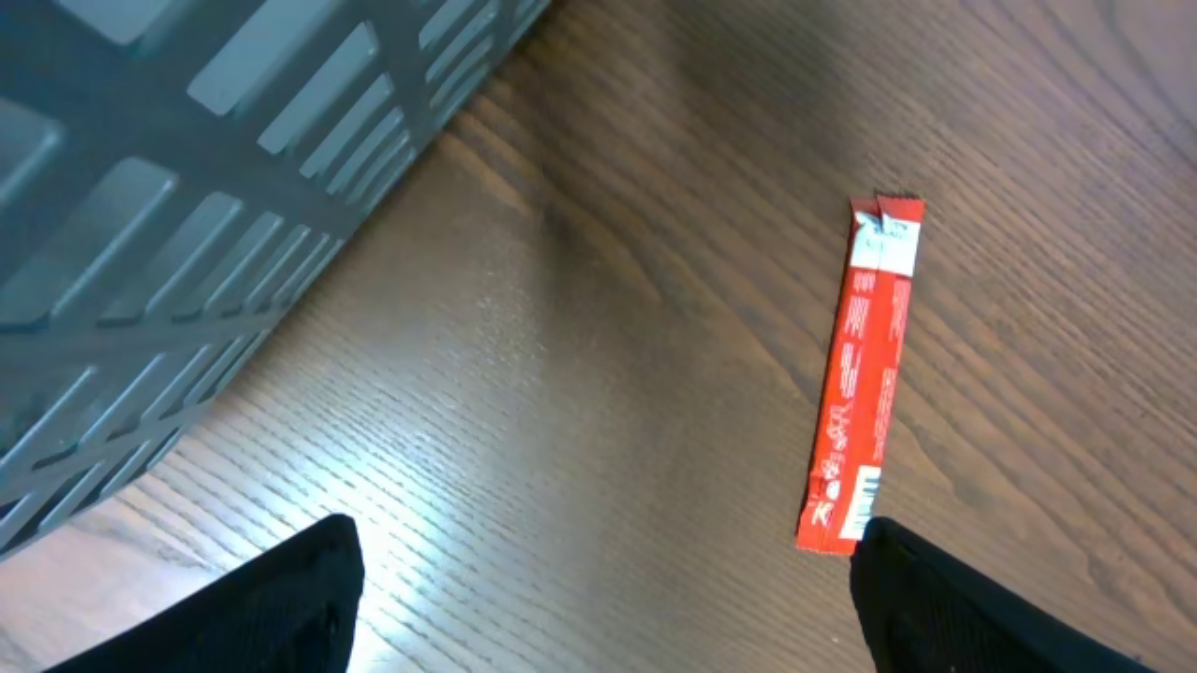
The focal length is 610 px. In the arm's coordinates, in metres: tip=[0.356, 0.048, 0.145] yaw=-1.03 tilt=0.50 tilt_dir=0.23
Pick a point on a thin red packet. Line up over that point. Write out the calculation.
Thin red packet: pixel (887, 215)
Going straight down, the gripper lands at: (538, 426)
Error right in the picture ~ 0.150 m
Error up in the picture ~ 0.091 m
Picture right, in the arm's axes = (cos(yaw), sin(yaw)) = (cos(-1.03), sin(-1.03)) = (0.515, -0.857)
Picture up, in the arm's axes = (-sin(yaw), cos(yaw)) = (0.857, 0.515)
Move = error right * picture right + error up * picture up = 0.150 * (0.515, -0.857) + 0.091 * (0.857, 0.515) = (0.155, -0.082) m
Goal = tip + move = (0.356, 0.048) + (0.155, -0.082) = (0.511, -0.034) m
Length of the move = sqrt(0.155**2 + (-0.082)**2) = 0.175 m
Lined up before the move (within 0.02 m)? 0.175 >= 0.02, so no
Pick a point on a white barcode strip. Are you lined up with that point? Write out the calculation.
White barcode strip: pixel (870, 473)
Going straight down, the gripper lands at: (538, 426)
Error right in the picture ~ 0.141 m
Error up in the picture ~ -0.020 m
Picture right, in the arm's axes = (cos(yaw), sin(yaw)) = (cos(-1.03), sin(-1.03)) = (0.515, -0.857)
Picture up, in the arm's axes = (-sin(yaw), cos(yaw)) = (0.857, 0.515)
Move = error right * picture right + error up * picture up = 0.141 * (0.515, -0.857) + (-0.020) * (0.857, 0.515) = (0.055, -0.131) m
Goal = tip + move = (0.356, 0.048) + (0.055, -0.131) = (0.411, -0.083) m
Length of the move = sqrt(0.055**2 + (-0.131)**2) = 0.142 m
Lined up (within 0.02 m)? 0.142 >= 0.02, so no
